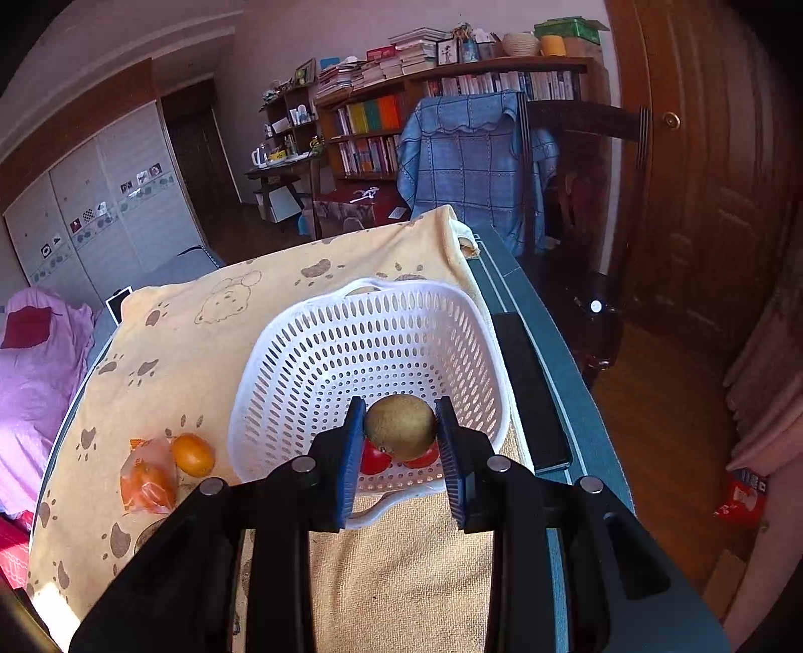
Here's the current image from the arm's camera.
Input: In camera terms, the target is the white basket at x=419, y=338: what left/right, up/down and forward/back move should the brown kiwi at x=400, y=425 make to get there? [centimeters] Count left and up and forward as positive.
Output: (-1.8, 2.7, 15.3)
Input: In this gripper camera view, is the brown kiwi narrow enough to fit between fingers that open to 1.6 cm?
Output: No
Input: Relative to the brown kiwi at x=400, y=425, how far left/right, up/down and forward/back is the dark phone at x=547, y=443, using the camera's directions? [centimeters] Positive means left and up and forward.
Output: (-10.8, -4.7, 8.5)
